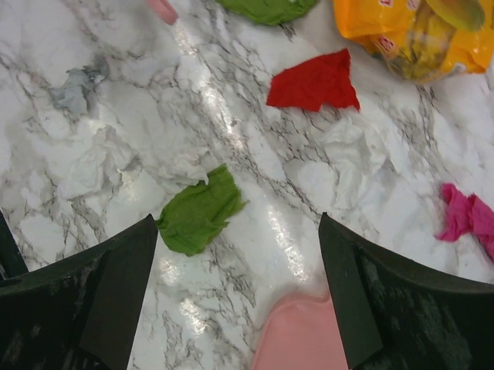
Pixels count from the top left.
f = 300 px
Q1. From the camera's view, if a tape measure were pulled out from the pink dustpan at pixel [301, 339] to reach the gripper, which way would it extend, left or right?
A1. Left.

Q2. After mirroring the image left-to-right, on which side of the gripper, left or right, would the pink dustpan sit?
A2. Left.

